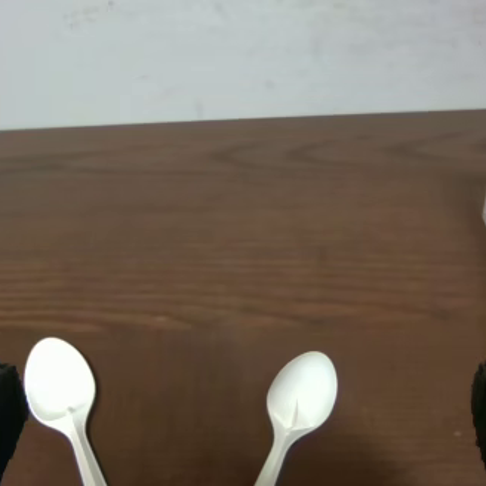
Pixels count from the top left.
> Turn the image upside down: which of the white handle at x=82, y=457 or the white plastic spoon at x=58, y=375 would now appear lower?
The white plastic spoon.
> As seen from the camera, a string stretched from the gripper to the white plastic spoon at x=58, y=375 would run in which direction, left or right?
Left.
